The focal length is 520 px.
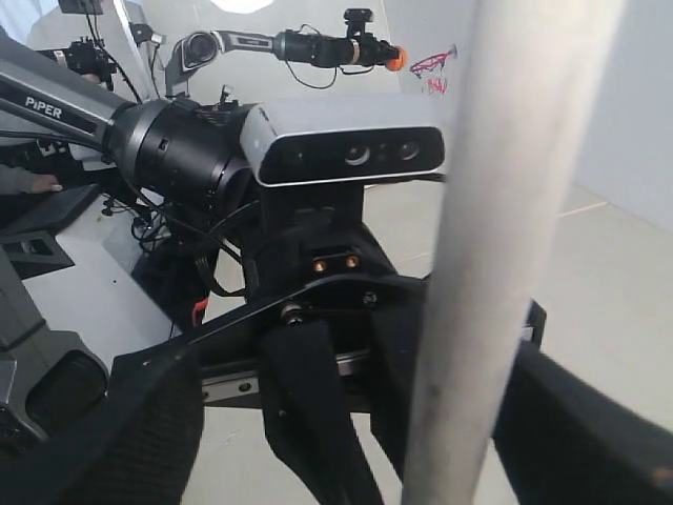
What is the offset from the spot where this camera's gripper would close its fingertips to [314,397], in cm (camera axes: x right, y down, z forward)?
(-0.7, 1.2, 2.6)

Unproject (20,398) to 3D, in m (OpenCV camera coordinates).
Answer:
(-0.207, 0.108, 0.344)

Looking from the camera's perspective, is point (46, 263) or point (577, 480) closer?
point (577, 480)

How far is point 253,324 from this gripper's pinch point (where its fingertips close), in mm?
66

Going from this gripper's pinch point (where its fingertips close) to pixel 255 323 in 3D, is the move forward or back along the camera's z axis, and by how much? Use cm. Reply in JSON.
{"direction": "forward", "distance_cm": 5.9}

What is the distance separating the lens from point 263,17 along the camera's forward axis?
4.795ft

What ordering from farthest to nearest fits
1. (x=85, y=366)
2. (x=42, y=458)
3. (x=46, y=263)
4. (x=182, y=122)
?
(x=46, y=263)
(x=85, y=366)
(x=182, y=122)
(x=42, y=458)

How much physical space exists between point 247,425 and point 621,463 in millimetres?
566

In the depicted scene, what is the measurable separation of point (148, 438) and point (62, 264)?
126.8cm

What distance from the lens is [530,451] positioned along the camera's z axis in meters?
0.097

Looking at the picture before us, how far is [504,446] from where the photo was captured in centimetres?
10.9

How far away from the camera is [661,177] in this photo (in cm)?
68.9

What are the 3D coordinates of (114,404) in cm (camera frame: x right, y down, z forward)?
(-3.8, 2.9, 8.9)

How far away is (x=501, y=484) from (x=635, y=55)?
0.553 m

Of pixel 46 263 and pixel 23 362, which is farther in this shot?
pixel 46 263

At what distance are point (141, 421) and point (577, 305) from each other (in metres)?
0.635

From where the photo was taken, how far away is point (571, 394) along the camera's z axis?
0.290 ft

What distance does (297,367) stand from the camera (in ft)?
0.509

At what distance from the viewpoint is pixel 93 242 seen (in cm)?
128.2

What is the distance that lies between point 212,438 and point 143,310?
2.209ft

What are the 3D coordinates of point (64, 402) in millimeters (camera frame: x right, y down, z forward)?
(-195, 122, 378)

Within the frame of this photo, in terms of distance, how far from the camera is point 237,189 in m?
0.298

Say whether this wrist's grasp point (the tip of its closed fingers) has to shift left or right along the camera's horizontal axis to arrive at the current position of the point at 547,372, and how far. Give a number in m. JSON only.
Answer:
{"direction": "right", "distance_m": 0.037}

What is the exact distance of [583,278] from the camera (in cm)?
67.8

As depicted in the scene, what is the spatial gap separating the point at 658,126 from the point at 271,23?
109.2 centimetres

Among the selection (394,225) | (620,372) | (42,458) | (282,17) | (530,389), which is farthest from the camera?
(282,17)

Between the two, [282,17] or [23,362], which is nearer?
[23,362]
